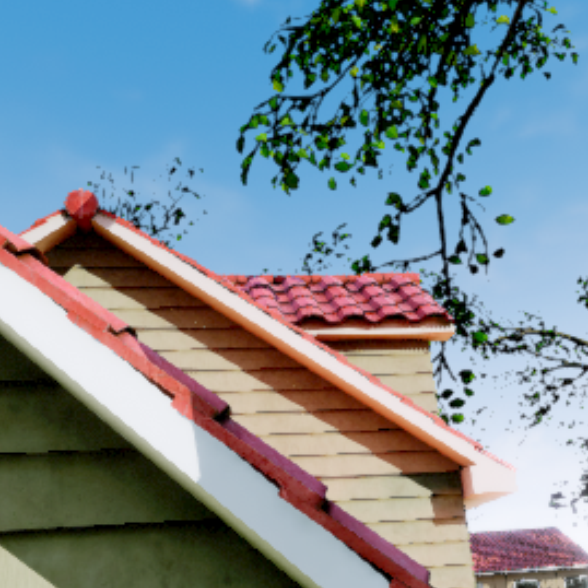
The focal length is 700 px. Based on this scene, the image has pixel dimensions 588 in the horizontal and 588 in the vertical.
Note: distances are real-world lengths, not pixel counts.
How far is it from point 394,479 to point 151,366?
5783 mm

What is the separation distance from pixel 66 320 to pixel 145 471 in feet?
1.81

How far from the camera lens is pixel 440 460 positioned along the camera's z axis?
752 cm

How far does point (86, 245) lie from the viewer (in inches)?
318

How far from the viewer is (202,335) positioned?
25.6ft

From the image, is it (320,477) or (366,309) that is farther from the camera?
(366,309)

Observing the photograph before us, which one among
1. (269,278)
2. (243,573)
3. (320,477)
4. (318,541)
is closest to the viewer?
(318,541)

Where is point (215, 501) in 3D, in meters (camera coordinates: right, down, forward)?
(-0.23, 0.62, 2.00)

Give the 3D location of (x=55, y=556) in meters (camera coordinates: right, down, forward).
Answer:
(-0.75, 0.83, 2.10)

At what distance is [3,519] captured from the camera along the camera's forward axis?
6.95ft

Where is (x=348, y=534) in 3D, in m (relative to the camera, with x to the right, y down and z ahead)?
(0.16, 0.71, 1.95)

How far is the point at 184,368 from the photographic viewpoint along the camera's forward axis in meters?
7.59

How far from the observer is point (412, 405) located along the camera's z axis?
746 cm

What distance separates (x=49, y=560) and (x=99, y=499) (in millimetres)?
242

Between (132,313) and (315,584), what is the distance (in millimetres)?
6202

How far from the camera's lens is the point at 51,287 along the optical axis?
2.16 m

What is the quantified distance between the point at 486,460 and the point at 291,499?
5852 millimetres

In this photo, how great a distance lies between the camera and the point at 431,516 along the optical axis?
7.23 meters

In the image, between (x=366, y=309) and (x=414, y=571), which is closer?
(x=414, y=571)

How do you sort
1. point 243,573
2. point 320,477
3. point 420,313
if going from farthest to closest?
point 420,313 → point 320,477 → point 243,573

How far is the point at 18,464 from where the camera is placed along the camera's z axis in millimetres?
2212

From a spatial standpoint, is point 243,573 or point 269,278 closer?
point 243,573

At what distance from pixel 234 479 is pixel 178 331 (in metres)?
5.90
